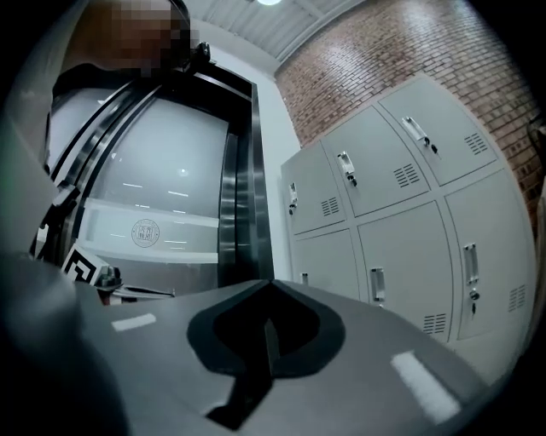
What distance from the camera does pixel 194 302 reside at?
57mm

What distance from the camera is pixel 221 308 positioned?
55 mm

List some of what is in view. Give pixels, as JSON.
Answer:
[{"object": "lockers", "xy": [402, 217]}]

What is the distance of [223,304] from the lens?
0.06 meters

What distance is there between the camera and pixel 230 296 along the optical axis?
6.9cm

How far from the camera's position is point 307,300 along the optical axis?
7.0cm

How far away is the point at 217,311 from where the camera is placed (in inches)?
2.09
